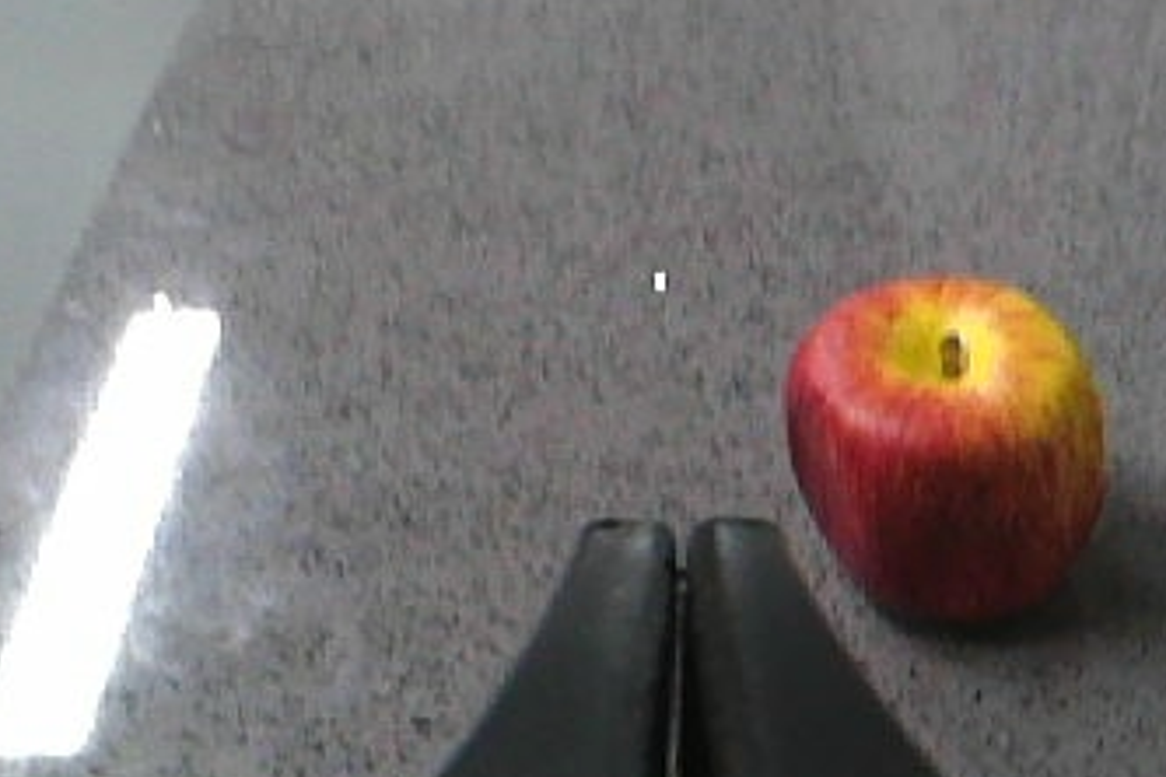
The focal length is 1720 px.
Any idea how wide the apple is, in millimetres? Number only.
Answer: 67
